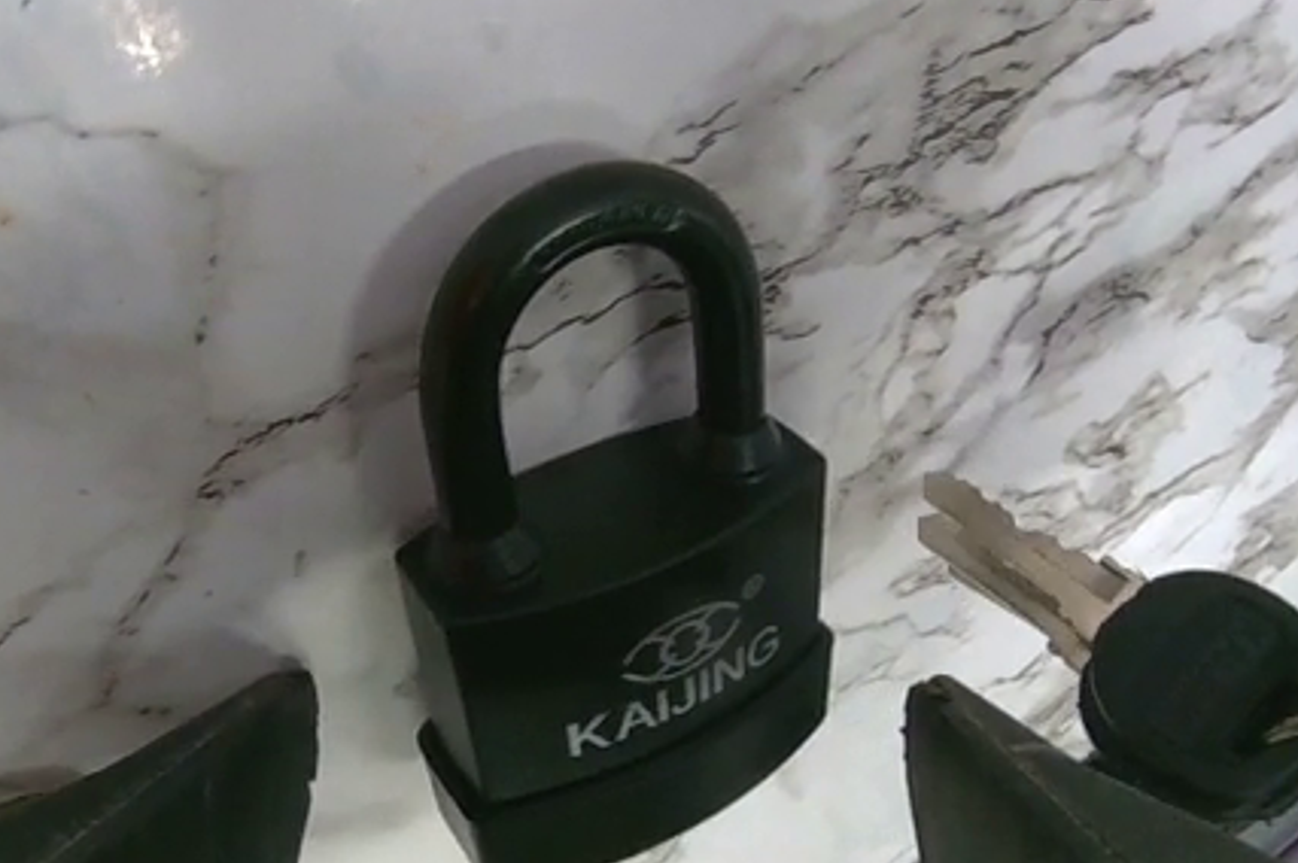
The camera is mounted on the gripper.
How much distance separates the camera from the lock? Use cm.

13.3 centimeters.

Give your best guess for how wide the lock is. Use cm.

5.1 centimeters.

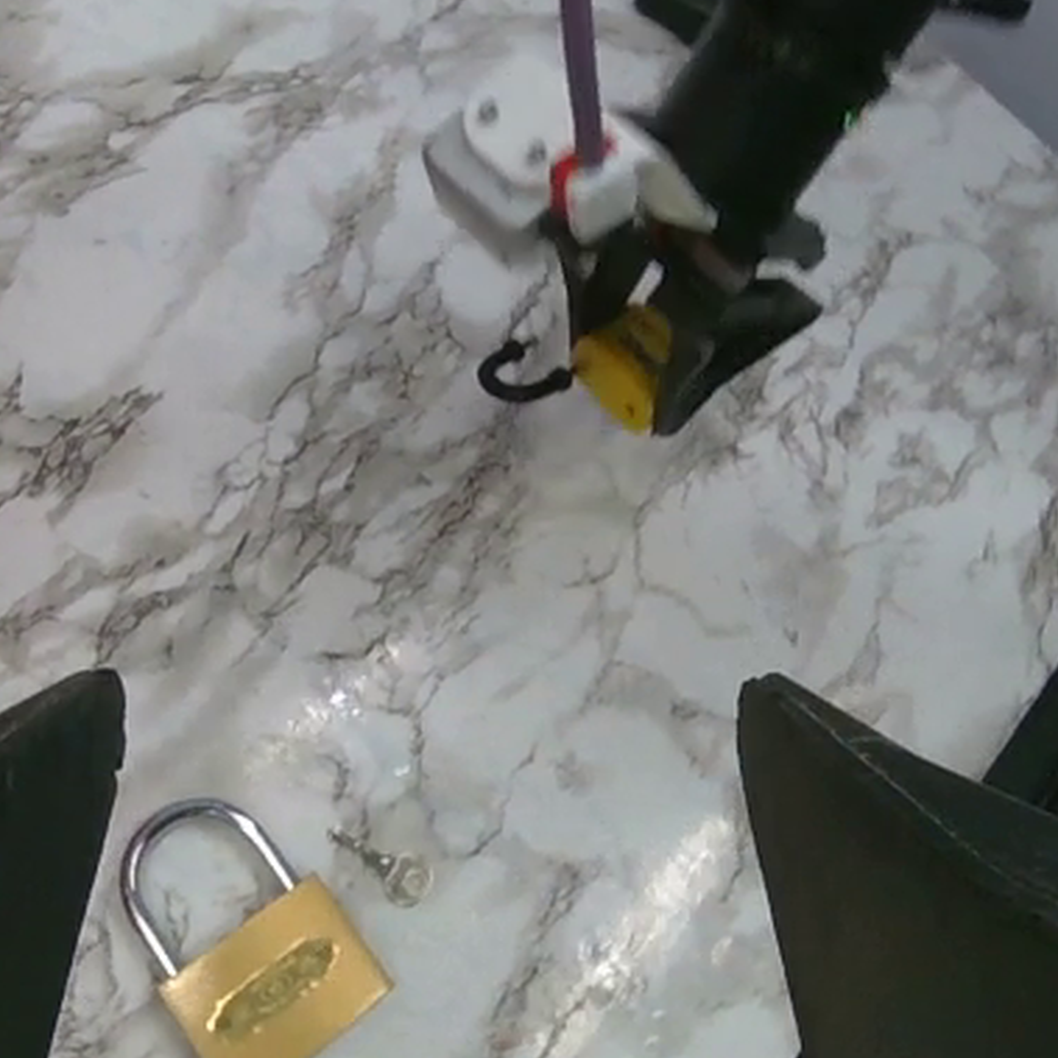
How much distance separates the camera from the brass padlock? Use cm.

37.7 centimeters.

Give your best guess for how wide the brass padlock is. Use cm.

6.3 centimeters.

